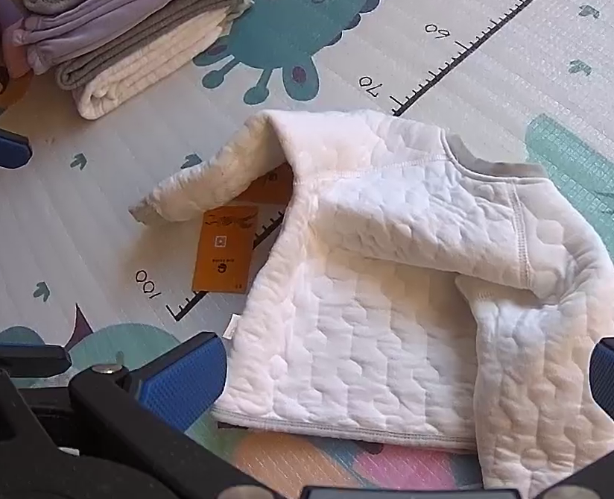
Query: Determine whether the surface at column 410, row 166 or the surface at column 439, row 16 is closer to the camera.
Result: The surface at column 410, row 166.
Query: Estimate the camera's range to the surface at column 518, row 258. Answer in cm. No need to be exact. Don't use digits.
Result: Thirty-eight centimetres.
Query: Does the surface at column 486, row 261 fall at a range of less than 30 centimetres from the camera?
Result: Nope.
Query: is the surface at column 384, row 2 closer than 100 centimetres to the camera
Result: Yep.
Query: From the camera, how far is the surface at column 501, row 265 in cm? No need to be exact. Don't use digits.
Result: Thirty-nine centimetres.
Query: How far is the surface at column 102, row 316 from me, looking through this camera in cm? No need to be exact. Don't use digits.
Result: Fifty-three centimetres.
